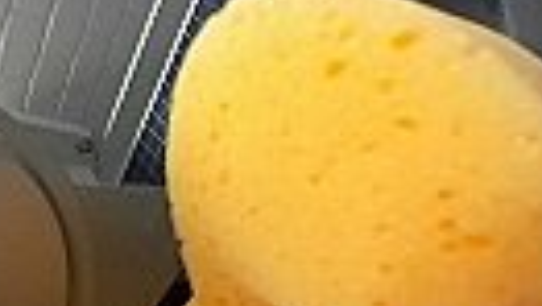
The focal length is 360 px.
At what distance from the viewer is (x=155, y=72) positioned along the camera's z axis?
3.761 feet

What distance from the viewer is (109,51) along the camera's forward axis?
112.7cm

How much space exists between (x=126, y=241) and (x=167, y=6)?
3.602ft

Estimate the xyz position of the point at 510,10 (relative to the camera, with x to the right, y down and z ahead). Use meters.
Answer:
(0.255, -0.151, 0.381)

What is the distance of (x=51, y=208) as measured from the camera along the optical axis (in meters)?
0.12

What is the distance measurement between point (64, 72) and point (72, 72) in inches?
0.92

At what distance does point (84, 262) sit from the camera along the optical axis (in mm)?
131

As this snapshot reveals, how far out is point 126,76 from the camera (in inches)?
47.64

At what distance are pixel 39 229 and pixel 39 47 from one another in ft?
3.48

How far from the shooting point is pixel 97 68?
1129 millimetres

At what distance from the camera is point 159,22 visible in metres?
1.14

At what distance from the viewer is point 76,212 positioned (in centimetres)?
13.3

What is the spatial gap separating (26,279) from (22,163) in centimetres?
3.8

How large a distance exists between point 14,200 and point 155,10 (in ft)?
3.82

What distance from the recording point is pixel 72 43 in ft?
3.40

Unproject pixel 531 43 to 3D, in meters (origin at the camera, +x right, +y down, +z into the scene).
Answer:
(0.266, -0.112, 0.365)

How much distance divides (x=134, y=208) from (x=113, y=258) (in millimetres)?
28

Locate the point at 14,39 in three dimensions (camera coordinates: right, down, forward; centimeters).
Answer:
(-64.4, -28.5, 93.2)
